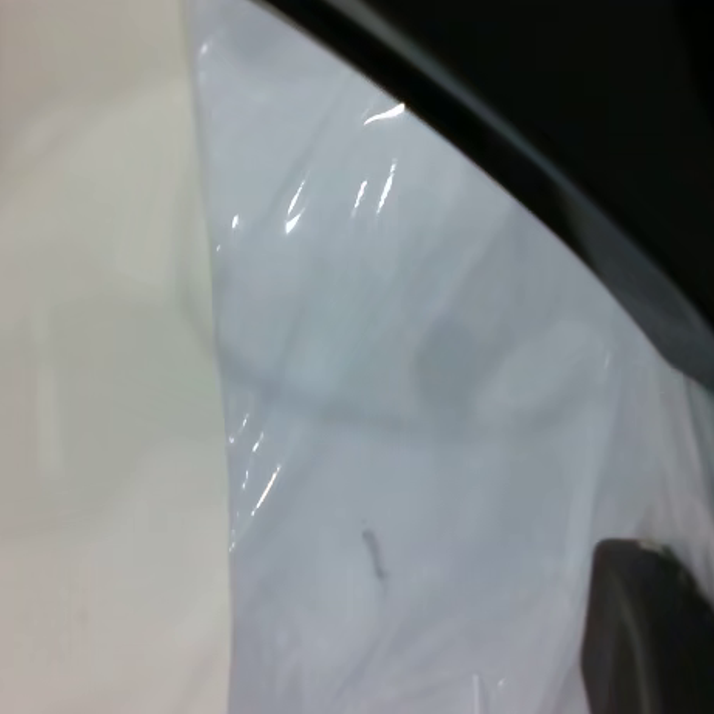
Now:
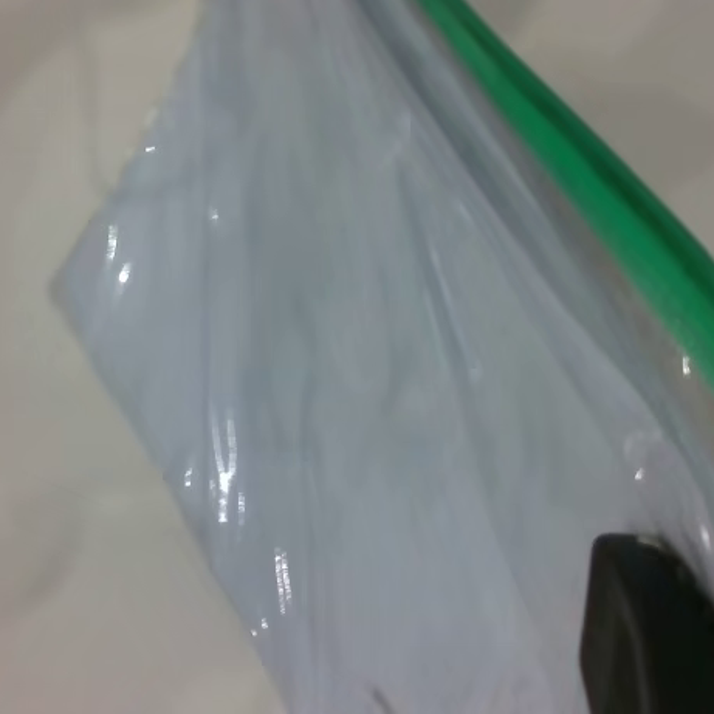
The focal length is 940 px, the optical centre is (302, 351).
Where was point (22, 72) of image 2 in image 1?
out of view
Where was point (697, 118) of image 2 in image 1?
out of view
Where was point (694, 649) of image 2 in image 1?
on the gripper
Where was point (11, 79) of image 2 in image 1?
out of view
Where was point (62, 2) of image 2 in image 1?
out of view
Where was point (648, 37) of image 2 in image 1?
out of view
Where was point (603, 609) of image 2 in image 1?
on the gripper
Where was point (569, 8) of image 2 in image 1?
out of view
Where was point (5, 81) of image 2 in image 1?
out of view
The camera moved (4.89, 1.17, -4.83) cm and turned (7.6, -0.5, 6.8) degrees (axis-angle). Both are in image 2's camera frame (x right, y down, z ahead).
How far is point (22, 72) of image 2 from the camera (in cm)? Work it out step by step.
Match in image 1: out of view, so can't triangulate
Estimated depth: about 43.7 cm
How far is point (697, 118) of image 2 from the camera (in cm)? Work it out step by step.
Match in image 1: out of view, so can't triangulate
Estimated depth: about 29.3 cm
